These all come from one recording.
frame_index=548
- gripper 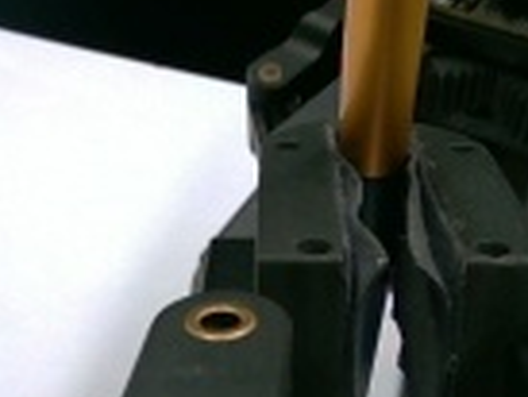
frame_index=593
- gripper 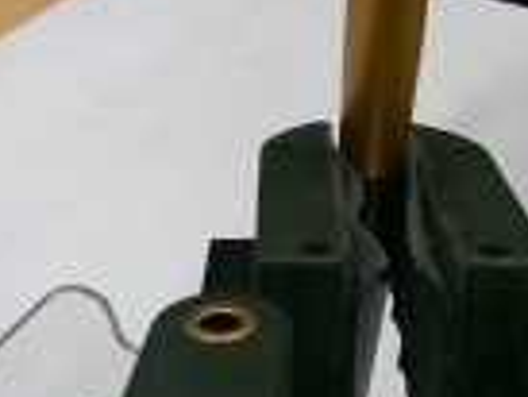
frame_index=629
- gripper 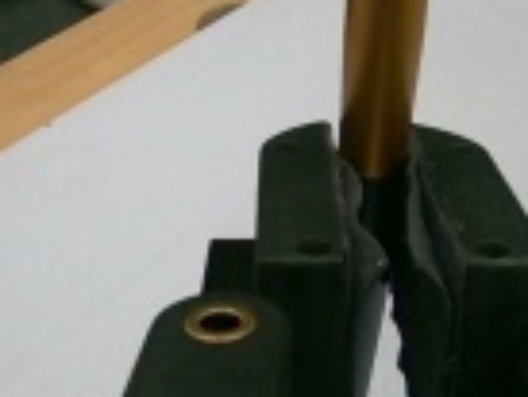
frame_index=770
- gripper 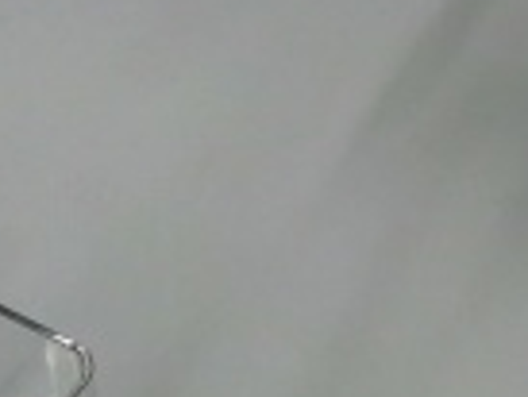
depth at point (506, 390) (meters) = 0.29
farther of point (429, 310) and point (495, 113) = point (495, 113)
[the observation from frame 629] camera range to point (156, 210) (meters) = 0.39
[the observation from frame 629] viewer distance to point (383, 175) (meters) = 0.12
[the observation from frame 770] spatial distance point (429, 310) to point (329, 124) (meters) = 0.11
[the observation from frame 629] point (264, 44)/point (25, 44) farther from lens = point (25, 44)
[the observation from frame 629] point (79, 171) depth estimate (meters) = 0.41
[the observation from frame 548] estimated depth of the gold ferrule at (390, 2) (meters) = 0.10
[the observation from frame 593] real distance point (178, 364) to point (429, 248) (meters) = 0.04
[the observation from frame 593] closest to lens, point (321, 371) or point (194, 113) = point (321, 371)
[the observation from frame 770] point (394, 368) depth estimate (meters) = 0.29
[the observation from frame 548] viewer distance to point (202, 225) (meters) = 0.41
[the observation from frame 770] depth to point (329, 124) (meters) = 0.38
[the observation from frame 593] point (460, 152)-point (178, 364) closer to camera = point (178, 364)
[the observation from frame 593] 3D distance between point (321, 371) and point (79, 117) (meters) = 0.40
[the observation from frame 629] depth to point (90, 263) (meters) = 0.37
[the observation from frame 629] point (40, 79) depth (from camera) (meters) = 0.51
